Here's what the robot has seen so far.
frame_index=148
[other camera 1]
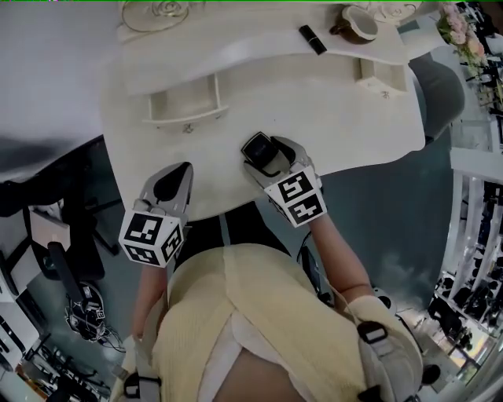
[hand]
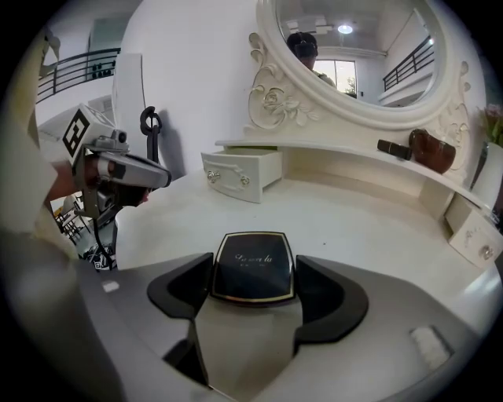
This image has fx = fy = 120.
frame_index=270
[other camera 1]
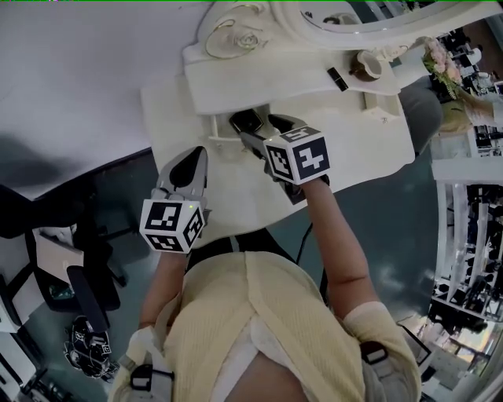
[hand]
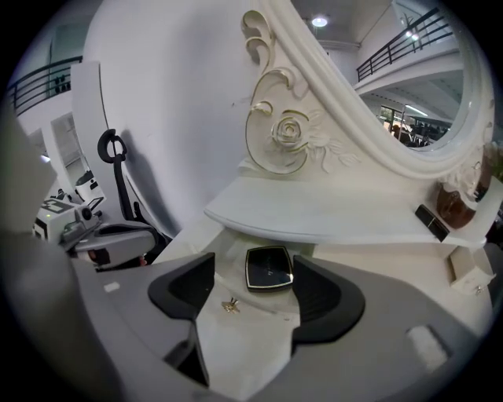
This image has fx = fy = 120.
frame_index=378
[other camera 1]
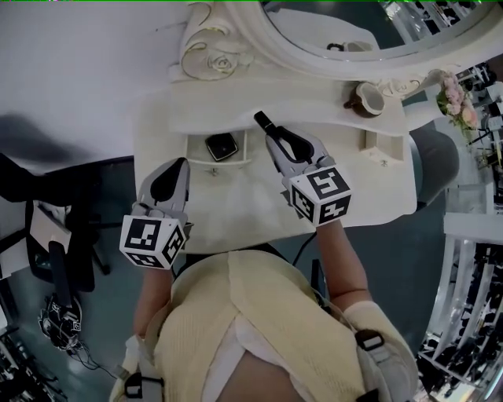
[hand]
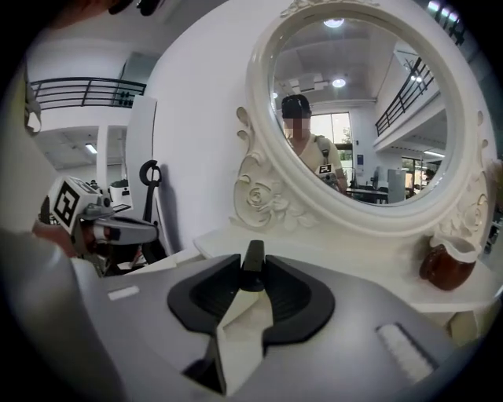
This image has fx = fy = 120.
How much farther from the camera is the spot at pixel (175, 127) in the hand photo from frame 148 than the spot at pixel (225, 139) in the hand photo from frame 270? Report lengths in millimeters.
337 millimeters
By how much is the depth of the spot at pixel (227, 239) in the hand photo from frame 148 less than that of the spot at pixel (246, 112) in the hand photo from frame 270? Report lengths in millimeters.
105 millimeters
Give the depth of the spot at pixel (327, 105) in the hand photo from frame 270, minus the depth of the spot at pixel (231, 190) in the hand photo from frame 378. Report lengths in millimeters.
-250 millimeters
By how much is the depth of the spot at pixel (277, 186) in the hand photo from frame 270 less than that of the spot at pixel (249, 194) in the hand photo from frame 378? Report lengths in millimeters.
48 millimeters
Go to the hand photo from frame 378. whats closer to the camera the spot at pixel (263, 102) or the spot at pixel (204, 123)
the spot at pixel (263, 102)
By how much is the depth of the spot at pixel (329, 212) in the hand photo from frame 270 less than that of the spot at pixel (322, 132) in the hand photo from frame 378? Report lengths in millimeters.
88 millimeters
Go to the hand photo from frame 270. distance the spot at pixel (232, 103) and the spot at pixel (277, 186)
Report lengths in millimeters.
approximately 206 millimeters
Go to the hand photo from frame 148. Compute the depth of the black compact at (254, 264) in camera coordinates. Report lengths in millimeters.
approximately 89 millimeters
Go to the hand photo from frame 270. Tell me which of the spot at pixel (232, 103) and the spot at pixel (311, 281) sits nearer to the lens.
the spot at pixel (311, 281)
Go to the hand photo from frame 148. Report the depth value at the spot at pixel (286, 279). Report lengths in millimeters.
approximately 83 millimeters
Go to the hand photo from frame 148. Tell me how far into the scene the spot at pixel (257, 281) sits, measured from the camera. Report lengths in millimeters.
approximately 77 millimeters
